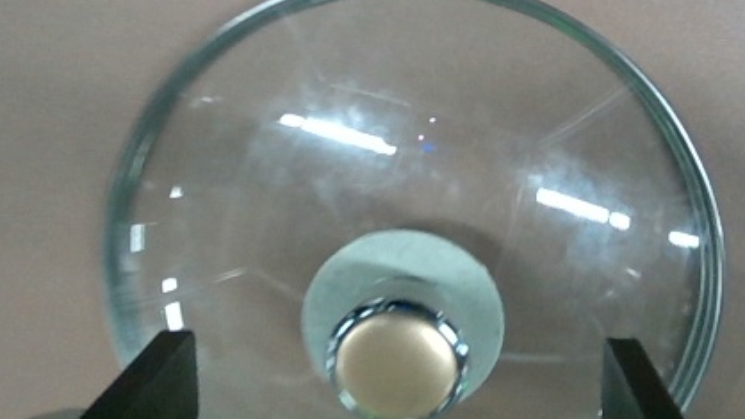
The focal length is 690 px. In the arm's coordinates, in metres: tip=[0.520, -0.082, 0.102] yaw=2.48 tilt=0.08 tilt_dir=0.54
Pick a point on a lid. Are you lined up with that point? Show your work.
Lid: pixel (405, 193)
Spot straight below the gripper: (418, 268)
Gap right in the picture ≈ -0.007 m
Gap up in the picture ≈ 0.014 m
Picture right, in the arm's axes = (cos(yaw), sin(yaw)) = (cos(2.48), sin(2.48)) = (-0.789, 0.614)
Picture up, in the arm's axes = (-sin(yaw), cos(yaw)) = (-0.614, -0.789)
Move = gap right × picture right + gap up × picture up = -0.007 × (-0.789, 0.614) + 0.014 × (-0.614, -0.789) = (-0.003, -0.015) m
New position = tip + move = (0.520, -0.082) + (-0.003, -0.015) = (0.517, -0.097) m
Length of the move = √((-0.003)² + (-0.015)²) = 0.015 m
Lined up (within 0.02 m)? 0.015 < 0.02, so yes
